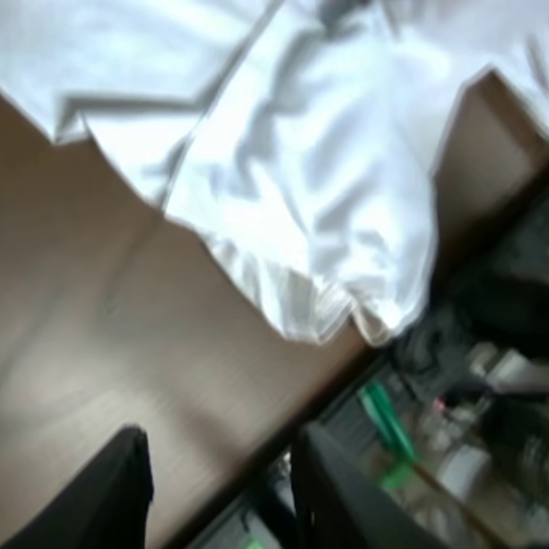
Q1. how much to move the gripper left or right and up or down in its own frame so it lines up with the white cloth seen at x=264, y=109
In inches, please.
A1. right 1.2 in, up 1.0 in

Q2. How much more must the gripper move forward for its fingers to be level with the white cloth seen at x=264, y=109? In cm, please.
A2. approx. 28.3 cm

